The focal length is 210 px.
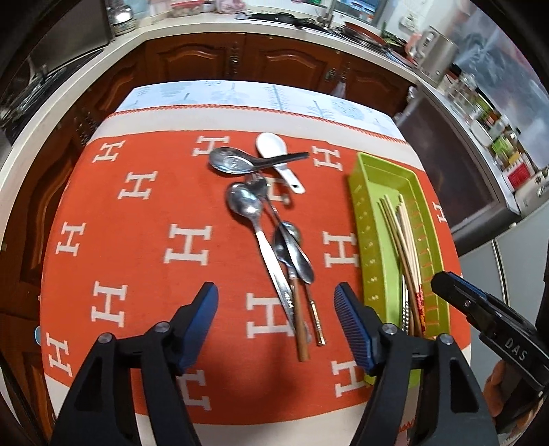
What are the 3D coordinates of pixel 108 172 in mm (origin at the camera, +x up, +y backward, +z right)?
(87, -227, -239)

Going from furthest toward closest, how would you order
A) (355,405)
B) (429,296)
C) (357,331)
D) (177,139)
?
1. (177,139)
2. (429,296)
3. (355,405)
4. (357,331)

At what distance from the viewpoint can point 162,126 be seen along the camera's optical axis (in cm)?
27.9

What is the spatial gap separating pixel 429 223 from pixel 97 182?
483 mm

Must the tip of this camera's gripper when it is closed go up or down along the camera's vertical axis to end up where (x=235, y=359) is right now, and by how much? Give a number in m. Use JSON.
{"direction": "down", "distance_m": 0.087}

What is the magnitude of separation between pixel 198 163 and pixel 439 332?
393 mm

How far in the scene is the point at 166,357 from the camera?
2.37 inches

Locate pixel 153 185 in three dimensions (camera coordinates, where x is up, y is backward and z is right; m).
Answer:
(0.060, -0.234, -0.153)

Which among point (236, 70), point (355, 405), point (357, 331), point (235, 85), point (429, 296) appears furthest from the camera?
point (236, 70)

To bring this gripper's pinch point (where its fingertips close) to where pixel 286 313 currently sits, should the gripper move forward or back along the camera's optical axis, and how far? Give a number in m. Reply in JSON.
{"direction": "forward", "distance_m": 0.072}

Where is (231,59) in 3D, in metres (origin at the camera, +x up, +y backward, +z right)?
(0.603, -0.540, -0.148)

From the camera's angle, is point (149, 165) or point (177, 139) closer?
point (149, 165)

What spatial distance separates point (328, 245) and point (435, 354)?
193 mm

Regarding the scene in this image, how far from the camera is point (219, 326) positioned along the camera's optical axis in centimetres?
18.6

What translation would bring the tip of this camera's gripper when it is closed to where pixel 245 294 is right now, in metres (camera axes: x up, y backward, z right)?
(-0.027, -0.074, -0.028)

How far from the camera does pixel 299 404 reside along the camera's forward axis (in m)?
0.162

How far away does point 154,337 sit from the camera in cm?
6.5

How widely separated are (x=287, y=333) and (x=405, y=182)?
11.73 inches

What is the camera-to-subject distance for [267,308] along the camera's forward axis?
20.2 centimetres

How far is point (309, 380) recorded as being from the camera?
0.577 ft

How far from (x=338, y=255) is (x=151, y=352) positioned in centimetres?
22.2

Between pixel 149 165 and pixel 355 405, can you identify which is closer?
pixel 355 405

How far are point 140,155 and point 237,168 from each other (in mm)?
151

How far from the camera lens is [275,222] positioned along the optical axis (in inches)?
9.60

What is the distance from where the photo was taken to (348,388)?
0.176m

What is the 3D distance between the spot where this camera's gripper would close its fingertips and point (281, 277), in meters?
0.084

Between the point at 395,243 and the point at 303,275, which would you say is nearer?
the point at 303,275
